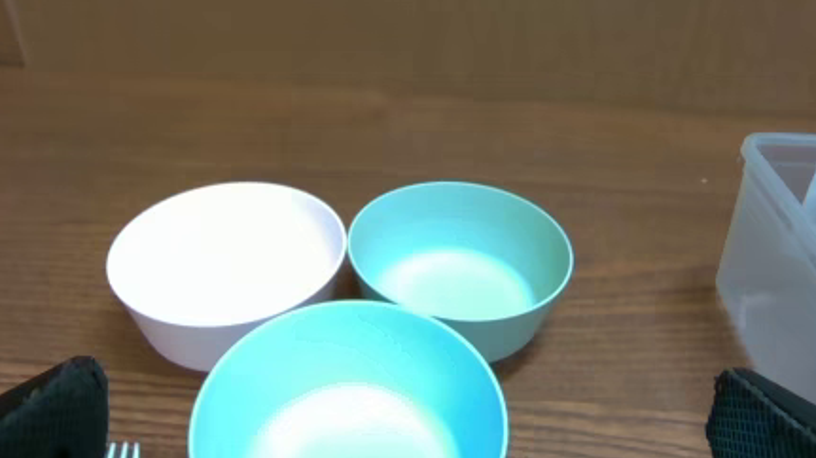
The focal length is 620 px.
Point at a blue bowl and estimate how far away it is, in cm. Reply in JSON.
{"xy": [347, 419], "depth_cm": 27.8}
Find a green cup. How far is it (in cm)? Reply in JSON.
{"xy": [461, 252], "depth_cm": 38.6}
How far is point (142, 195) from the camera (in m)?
0.442
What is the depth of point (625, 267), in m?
0.394
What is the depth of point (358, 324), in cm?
28.5
